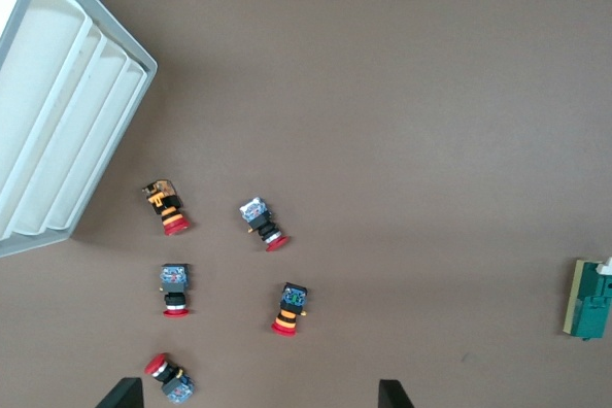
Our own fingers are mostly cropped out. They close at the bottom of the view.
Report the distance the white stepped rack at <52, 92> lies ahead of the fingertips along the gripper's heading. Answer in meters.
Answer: 0.222 m.
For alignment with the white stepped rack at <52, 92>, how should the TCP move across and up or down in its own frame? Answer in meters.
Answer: Left 0.208 m, up 0.192 m.
